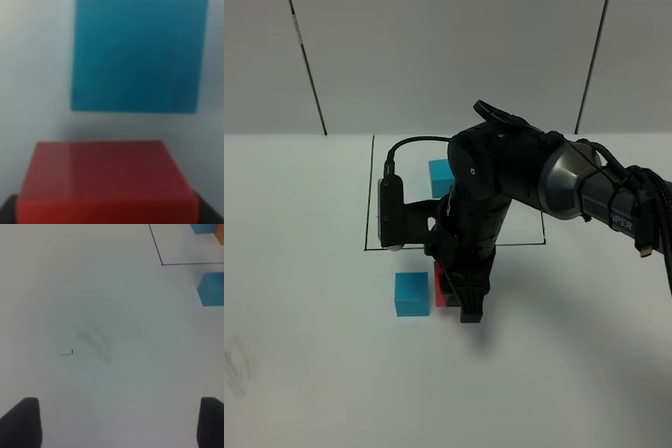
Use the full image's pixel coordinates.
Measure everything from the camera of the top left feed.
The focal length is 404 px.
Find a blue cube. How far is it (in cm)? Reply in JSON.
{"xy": [137, 44], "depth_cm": 12.6}
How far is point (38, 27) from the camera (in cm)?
15.8
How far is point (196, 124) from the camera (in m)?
0.173
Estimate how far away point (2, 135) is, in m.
0.166
